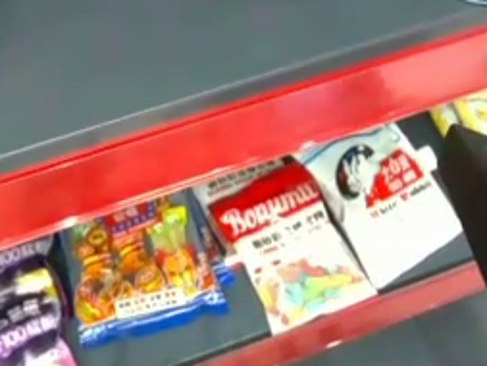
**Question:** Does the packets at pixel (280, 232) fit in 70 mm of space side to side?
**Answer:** Nope

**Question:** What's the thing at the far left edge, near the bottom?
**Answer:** It's a shiny dark purple package with a yellow patch and white lettering, partly cut off by the frame.

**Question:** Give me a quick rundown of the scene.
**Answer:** Tilted, slightly blurry view of grey shelving with red edge strips. A row of colorful snack-style bags sits on the lower shelf, while the visible part of the surface above is mostly bare. A black object pokes in at the right edge, probably part of the gripper.

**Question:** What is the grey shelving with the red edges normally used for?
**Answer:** It's for holding and displaying goods, as in a shop.

